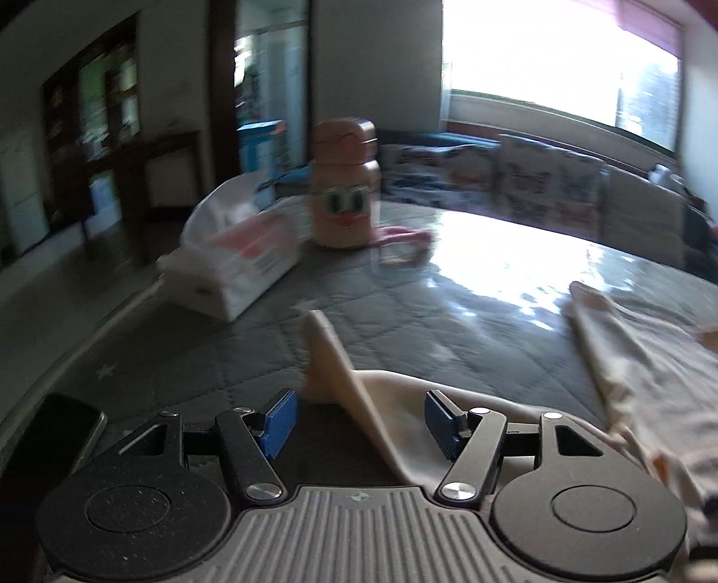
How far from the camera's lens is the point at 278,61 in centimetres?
312.1

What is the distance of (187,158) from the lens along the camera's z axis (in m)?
2.180

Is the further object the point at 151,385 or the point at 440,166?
the point at 440,166

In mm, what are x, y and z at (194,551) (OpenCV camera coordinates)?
(-27, 39, 39)

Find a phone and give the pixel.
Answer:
(54, 444)

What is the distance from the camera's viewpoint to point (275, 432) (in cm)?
10.2

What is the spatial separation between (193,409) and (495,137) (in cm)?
218.1

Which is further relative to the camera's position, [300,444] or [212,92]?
[212,92]

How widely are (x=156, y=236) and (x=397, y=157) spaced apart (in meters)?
1.969

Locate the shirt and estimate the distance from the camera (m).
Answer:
(646, 359), 0.235 m

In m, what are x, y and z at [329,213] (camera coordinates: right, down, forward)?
(-0.038, -0.115, 0.367)

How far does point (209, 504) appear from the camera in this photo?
0.169 ft

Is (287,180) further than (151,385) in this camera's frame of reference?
Yes

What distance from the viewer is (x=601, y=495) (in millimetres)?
47

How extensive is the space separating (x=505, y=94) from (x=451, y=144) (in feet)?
3.607

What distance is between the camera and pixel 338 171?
0.344 metres

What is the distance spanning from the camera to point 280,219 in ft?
1.062

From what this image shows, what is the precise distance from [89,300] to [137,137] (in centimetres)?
161.7

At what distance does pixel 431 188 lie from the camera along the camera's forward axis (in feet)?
5.148
